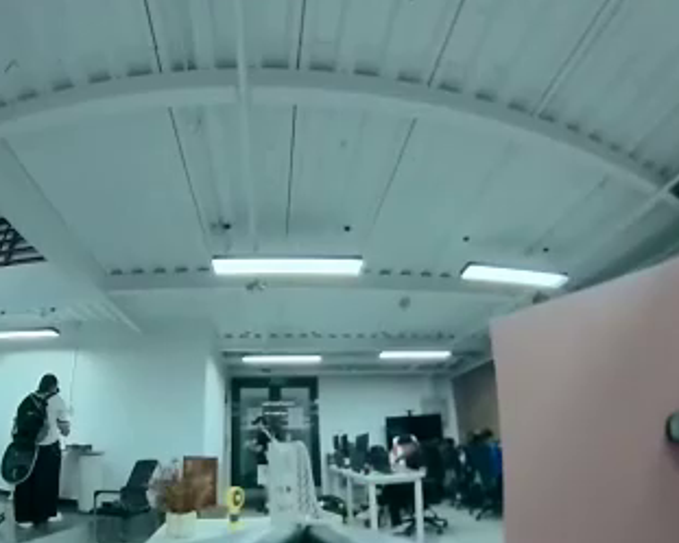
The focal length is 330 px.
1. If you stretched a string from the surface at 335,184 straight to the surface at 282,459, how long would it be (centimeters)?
approx. 210.4 centimeters
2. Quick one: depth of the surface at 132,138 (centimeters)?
approx. 188.0 centimeters
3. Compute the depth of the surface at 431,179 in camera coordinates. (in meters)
approx. 2.552 meters
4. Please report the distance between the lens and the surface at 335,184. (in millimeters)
approx. 2518 millimeters
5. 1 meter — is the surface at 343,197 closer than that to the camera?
no
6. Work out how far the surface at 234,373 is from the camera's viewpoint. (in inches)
approx. 191.6 inches
